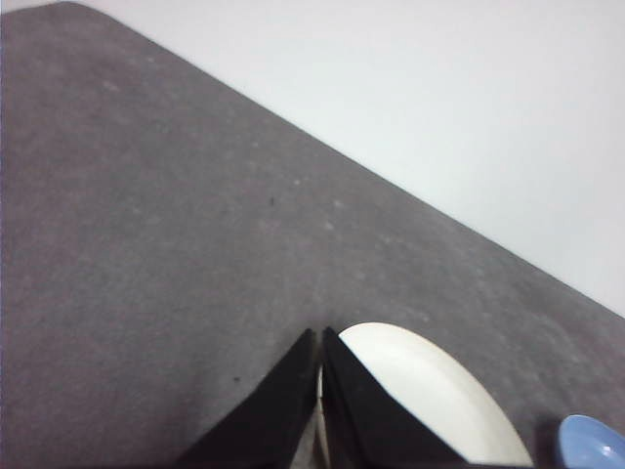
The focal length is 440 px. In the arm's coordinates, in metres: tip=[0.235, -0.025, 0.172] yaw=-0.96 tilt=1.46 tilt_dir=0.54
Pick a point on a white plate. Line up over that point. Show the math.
White plate: pixel (420, 392)
Where the gripper would land: below the picture
Error right in the picture ≈ 0.184 m
Error up in the picture ≈ 0.179 m
Picture right, in the arm's axes = (cos(yaw), sin(yaw)) = (cos(-0.96), sin(-0.96)) = (0.574, -0.819)
Picture up, in the arm's axes = (-sin(yaw), cos(yaw)) = (0.819, 0.574)
Move = error right × picture right + error up × picture up = 0.184 × (0.574, -0.819) + 0.179 × (0.819, 0.574) = (0.252, -0.048) m
Goal = tip + move = (0.235, -0.025) + (0.252, -0.048) = (0.487, -0.073) m
Distance to move = √(0.252² + (-0.048)²) = 0.257 m
Lined up already (within 0.02 m)? 0.257 ≥ 0.02, so no
